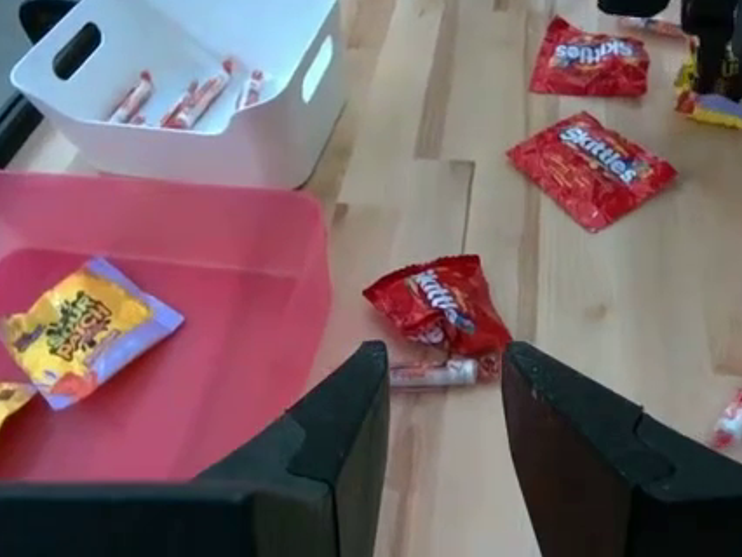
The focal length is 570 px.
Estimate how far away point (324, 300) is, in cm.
31.5
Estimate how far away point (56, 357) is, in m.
0.311
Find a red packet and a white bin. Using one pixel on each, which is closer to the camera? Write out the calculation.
Red packet: pixel (596, 173), depth ≈ 36.0 cm
White bin: pixel (175, 20), depth ≈ 44.6 cm
Comparison: 36.0 < 44.6
Closer to the camera: red packet
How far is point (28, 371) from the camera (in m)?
0.306
